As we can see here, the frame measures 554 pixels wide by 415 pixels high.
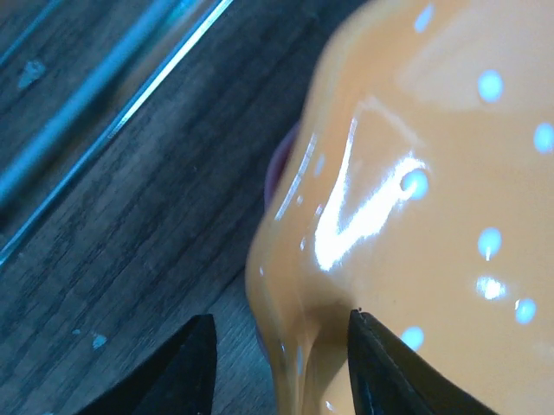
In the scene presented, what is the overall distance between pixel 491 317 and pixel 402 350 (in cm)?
7.6

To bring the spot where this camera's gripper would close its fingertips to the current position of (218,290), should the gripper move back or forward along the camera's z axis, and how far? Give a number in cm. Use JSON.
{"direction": "forward", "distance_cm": 2.7}

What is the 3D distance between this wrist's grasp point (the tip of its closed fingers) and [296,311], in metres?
0.019

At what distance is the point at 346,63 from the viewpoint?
0.372 ft

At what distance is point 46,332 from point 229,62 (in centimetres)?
11.1

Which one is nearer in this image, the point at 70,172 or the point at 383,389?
the point at 383,389

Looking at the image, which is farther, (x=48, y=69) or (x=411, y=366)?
(x=48, y=69)

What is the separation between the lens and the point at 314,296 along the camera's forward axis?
0.375ft

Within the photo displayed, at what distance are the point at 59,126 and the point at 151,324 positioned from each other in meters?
0.073

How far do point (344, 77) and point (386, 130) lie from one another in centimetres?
2.3

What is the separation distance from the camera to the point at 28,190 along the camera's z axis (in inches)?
4.27

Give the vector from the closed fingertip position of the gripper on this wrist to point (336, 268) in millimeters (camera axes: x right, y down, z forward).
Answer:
(18, -15, 19)

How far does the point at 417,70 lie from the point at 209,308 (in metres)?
0.110

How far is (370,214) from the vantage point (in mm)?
114

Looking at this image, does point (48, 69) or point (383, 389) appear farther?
point (48, 69)

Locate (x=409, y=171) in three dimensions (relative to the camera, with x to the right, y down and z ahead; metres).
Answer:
(0.043, -0.013, 0.114)

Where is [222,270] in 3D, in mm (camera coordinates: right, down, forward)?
(-21, 21, 121)

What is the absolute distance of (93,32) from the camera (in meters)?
0.107

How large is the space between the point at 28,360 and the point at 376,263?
12.3 cm

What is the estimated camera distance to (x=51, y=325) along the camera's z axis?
0.114 metres

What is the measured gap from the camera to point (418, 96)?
113 millimetres

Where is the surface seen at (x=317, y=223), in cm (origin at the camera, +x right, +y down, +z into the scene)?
(1.2, 0.4, 11.3)

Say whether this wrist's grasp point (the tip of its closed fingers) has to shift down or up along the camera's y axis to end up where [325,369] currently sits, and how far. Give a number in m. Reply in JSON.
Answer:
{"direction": "down", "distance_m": 0.020}

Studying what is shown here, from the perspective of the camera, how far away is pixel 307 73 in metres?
0.118

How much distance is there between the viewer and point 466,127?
0.116 metres
